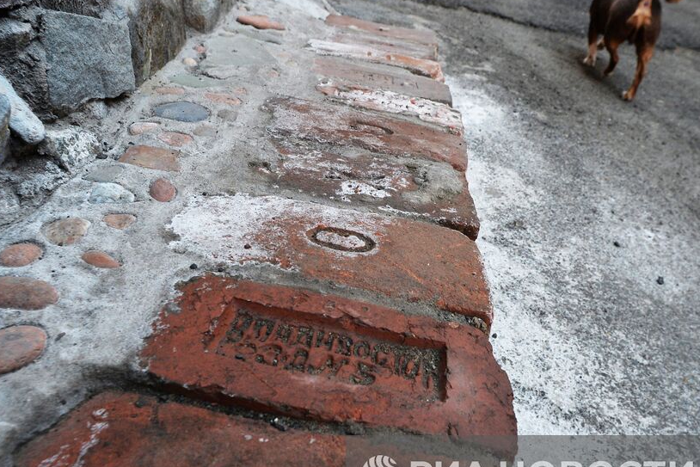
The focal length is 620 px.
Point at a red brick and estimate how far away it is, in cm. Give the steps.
Pixel: (329, 360)
Edge pixels: (156, 328), (510, 392)
Span in the image = √((510 − 156)² + (392 − 328)²) = 360 px
True span ≈ 25.9 cm
Distance = focal length × true span ÷ span in the image = 620 × 25.9 ÷ 360 = 44.6 cm
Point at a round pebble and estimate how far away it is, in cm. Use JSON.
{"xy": [2, 352], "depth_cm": 40.0}
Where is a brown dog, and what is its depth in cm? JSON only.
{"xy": [628, 15], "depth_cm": 141.9}
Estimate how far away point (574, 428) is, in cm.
59.5
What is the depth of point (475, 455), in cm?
41.2
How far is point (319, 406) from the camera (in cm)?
41.3
